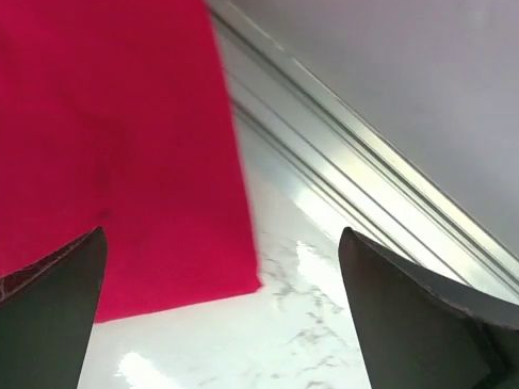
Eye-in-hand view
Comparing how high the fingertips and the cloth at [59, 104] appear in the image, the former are lower.
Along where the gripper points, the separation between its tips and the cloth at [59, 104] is 9.1 cm.
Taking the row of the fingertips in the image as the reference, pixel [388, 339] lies below it.
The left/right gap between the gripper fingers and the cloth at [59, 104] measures 8.5 cm to the left.
